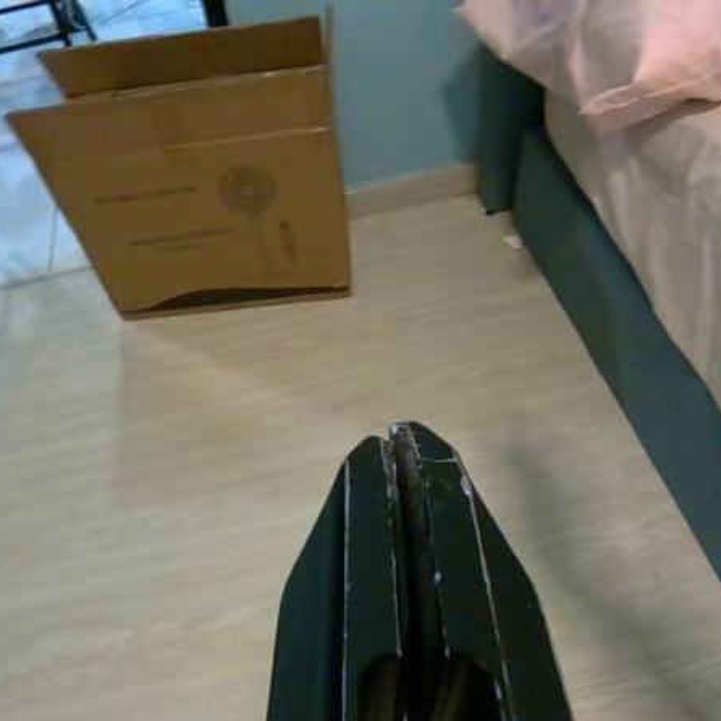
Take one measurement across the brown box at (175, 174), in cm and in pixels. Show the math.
Real size ≈ 41.1 cm
Opposite edges: (50, 190), (337, 154)
Apparent size = √((337 - 50)² + (190 - 154)²) = 289 px
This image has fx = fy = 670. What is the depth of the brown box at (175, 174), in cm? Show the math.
Depth = focal length · real size / apparent size = 670 · 41.1 / 289 = 95.3 cm
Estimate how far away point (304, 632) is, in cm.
6.9
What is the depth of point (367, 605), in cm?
7.0
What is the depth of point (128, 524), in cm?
93.9
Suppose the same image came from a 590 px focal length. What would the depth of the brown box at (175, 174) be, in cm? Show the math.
Depth = focal length · real size / apparent size = 590 · 41.1 / 289 = 83.9 cm
